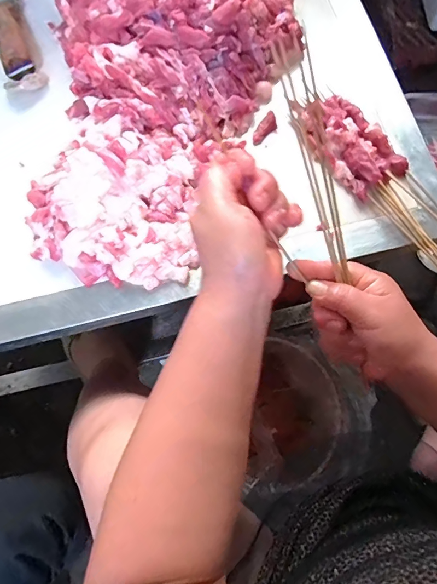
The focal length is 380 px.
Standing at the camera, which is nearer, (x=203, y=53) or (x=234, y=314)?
(x=234, y=314)

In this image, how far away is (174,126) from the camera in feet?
1.351

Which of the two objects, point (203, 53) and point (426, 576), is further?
point (203, 53)

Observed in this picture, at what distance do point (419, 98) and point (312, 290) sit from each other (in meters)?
0.530

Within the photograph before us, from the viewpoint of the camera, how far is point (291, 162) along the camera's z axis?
1.351ft

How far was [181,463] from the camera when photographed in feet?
0.760

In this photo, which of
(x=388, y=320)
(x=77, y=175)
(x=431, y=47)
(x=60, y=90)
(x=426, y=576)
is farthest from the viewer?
(x=431, y=47)

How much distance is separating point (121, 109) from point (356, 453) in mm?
533

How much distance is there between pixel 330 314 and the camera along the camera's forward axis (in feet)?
1.007

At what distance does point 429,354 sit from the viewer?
0.283m

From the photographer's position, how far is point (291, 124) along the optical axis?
0.415 meters

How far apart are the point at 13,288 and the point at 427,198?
0.424 meters

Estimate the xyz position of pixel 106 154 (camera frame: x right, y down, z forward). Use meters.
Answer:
(-0.100, -0.126, 0.371)

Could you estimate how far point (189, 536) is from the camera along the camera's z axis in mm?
223

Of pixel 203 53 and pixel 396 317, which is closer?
pixel 396 317

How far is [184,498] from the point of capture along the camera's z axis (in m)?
0.227

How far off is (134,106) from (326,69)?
0.803ft

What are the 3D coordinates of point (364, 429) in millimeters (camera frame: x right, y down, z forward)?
(227, 212, 546)

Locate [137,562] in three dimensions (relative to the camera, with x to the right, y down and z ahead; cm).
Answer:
(-4.6, 15.7, 21.8)

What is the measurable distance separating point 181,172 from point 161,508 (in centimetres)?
30.2

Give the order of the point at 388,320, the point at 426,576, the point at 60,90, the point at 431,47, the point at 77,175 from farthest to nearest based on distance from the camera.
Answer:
1. the point at 431,47
2. the point at 60,90
3. the point at 77,175
4. the point at 388,320
5. the point at 426,576

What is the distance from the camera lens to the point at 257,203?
282mm

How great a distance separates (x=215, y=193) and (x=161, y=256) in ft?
0.418
